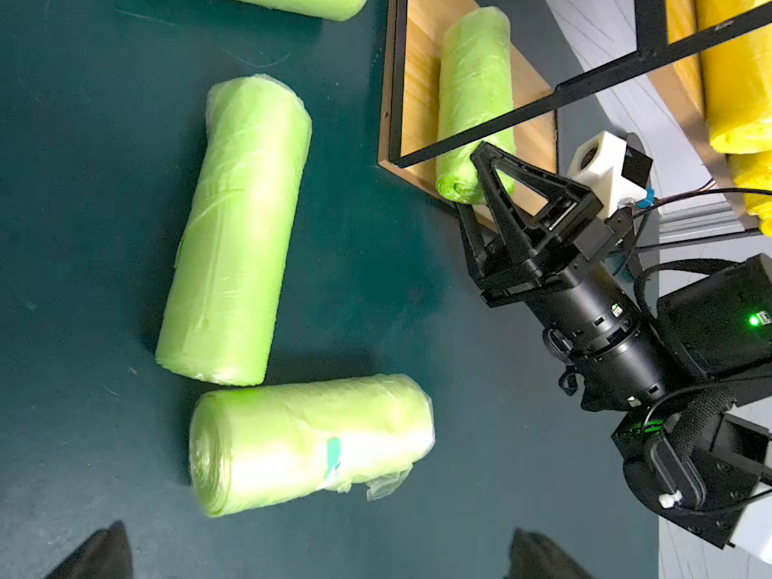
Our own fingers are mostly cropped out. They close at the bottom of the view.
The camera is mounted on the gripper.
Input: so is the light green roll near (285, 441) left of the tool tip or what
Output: Yes
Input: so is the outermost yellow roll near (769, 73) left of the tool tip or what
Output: No
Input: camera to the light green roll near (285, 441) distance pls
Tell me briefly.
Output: Around 20.6 centimeters.
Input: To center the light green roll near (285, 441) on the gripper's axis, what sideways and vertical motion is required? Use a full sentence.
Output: It's 1.6 centimeters left and 5.7 centimeters down in the gripper's frame.
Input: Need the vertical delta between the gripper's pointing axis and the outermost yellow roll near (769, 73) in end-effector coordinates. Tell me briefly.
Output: Moving 8.5 centimeters up aligns it.
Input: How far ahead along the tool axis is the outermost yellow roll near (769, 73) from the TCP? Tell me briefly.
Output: About 16.4 centimeters, forward only.
